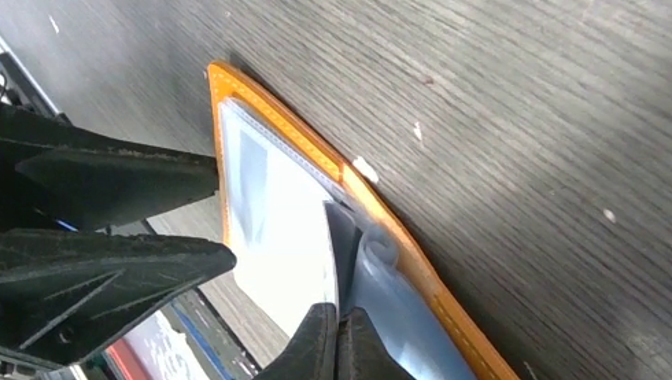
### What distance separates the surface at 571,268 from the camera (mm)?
107 millimetres

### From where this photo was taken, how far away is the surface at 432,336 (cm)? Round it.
14 centimetres

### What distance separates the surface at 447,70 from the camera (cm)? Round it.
11 centimetres

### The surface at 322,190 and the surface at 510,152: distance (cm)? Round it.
6 centimetres

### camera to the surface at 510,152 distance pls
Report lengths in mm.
108 millimetres

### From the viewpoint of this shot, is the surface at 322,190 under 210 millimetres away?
yes

